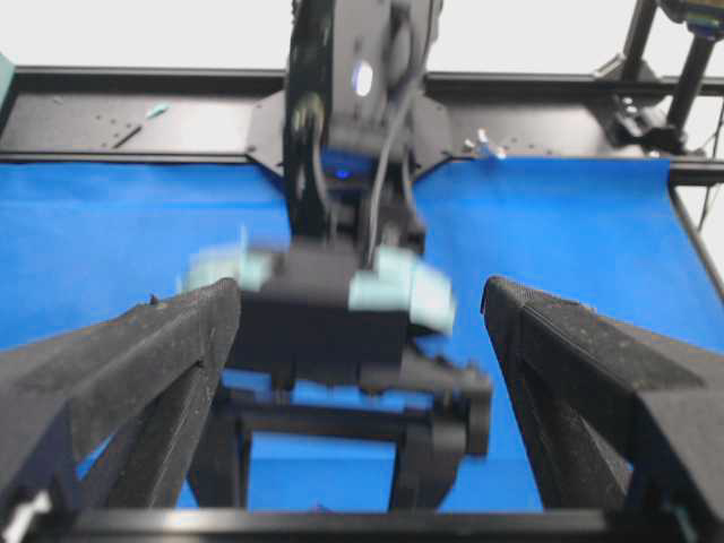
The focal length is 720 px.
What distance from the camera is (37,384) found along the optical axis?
97 millimetres

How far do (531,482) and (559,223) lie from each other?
0.868ft

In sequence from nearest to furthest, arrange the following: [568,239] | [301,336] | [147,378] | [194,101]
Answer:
[147,378]
[301,336]
[568,239]
[194,101]

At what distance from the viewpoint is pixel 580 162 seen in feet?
2.19

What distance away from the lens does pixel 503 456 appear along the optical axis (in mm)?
468

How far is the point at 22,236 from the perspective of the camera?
0.62 metres

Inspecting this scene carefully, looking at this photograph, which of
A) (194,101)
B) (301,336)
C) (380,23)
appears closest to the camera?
(301,336)

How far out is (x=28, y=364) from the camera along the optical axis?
0.10 meters

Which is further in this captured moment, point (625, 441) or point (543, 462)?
point (543, 462)

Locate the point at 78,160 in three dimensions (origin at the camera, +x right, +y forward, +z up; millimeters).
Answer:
(-258, 685, 102)

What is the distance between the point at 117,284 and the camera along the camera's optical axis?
0.58 meters

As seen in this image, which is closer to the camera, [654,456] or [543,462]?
[654,456]

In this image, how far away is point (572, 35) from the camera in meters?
0.91

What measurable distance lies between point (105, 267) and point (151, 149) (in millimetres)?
156

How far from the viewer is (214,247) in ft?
2.01

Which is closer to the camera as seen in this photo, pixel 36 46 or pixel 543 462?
pixel 543 462

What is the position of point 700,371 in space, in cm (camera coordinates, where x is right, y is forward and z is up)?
(4.8, 9.8, -1.4)

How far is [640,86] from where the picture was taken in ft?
2.62

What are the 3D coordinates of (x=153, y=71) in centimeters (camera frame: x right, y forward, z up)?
(-22.0, 80.5, 21.9)

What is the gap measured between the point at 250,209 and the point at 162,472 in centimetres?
52.8

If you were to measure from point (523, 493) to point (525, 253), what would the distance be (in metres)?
0.23

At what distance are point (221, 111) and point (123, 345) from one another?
2.275 ft

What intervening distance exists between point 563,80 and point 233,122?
36.7cm
